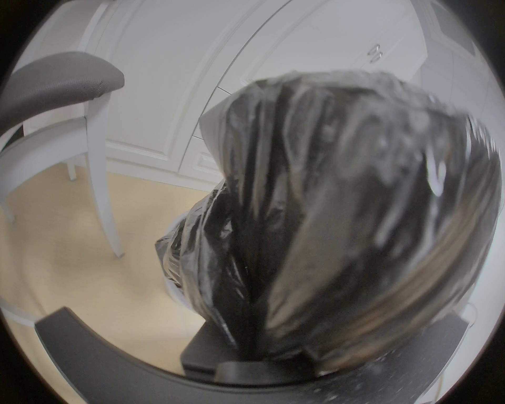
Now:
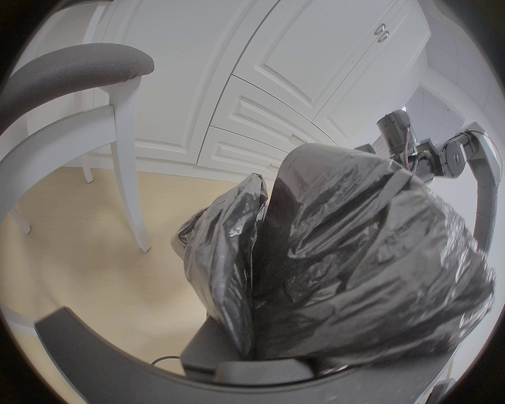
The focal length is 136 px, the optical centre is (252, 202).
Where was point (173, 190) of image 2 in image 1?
[153, 197]
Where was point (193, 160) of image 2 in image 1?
[175, 168]
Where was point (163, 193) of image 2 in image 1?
[142, 199]
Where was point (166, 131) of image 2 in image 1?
[150, 137]
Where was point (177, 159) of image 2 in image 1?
[159, 166]
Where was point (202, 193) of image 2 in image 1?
[181, 202]
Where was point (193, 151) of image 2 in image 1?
[175, 159]
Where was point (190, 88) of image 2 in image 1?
[176, 98]
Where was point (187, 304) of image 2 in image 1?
[155, 312]
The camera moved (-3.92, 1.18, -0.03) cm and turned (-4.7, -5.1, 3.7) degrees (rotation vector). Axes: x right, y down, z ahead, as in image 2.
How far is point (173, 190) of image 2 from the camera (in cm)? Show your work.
Same point in image 1: (153, 197)
Lens distortion: too large to triangulate
Depth: about 50.9 cm
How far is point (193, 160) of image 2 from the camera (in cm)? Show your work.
Same point in image 1: (175, 168)
Lens distortion: too large to triangulate
Depth: about 52.4 cm
